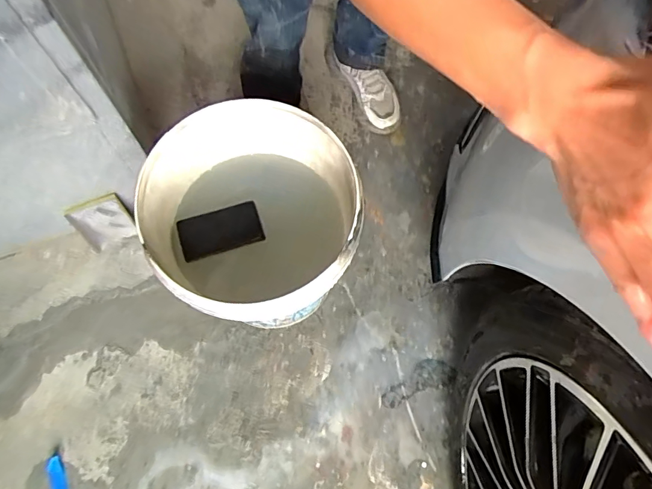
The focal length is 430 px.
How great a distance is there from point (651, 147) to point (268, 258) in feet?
2.92

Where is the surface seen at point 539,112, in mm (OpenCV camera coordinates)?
(120, -74, 244)

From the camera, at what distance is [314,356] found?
842 mm

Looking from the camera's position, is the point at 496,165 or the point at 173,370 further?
the point at 173,370

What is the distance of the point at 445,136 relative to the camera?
3.272ft

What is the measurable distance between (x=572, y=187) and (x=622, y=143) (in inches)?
1.45

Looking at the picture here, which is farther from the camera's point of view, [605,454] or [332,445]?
[332,445]

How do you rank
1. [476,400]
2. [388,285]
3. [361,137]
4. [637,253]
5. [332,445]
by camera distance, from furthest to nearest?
1. [361,137]
2. [388,285]
3. [332,445]
4. [476,400]
5. [637,253]

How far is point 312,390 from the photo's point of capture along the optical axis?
0.82m

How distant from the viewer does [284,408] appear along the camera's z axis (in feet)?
2.67

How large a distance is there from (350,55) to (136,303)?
0.67 metres

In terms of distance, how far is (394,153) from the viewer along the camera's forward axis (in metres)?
0.98

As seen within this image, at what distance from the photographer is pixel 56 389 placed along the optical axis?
2.605 feet

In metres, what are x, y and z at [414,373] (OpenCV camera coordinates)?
(0.174, 0.253, 0.842)

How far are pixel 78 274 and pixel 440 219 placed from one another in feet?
2.28

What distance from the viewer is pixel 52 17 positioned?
479mm

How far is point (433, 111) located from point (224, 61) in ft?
1.68

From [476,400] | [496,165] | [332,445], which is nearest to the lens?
[496,165]

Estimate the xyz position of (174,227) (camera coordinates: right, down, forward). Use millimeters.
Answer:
(-239, -27, 679)

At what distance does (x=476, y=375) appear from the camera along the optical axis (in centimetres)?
64.5

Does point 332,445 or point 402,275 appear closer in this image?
point 332,445

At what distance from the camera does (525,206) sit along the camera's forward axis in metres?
0.53

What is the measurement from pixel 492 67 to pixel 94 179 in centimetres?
67.5
